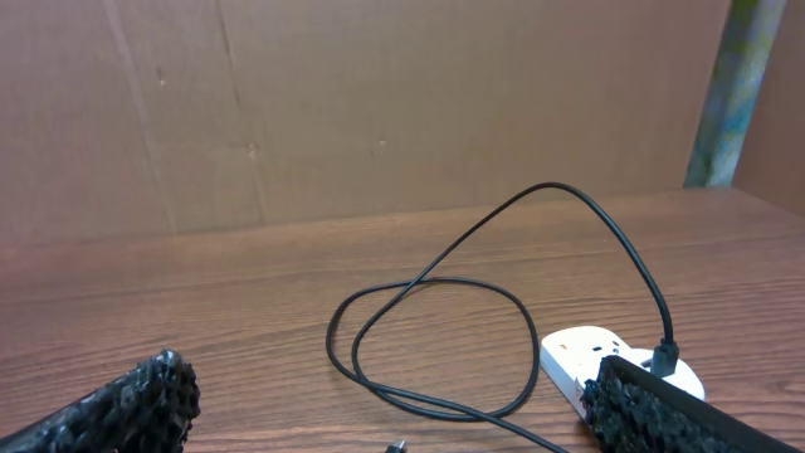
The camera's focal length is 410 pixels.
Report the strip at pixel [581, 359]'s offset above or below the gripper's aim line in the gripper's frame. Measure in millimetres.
149 millimeters down.

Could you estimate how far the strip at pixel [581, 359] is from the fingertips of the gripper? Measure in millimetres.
261 millimeters.

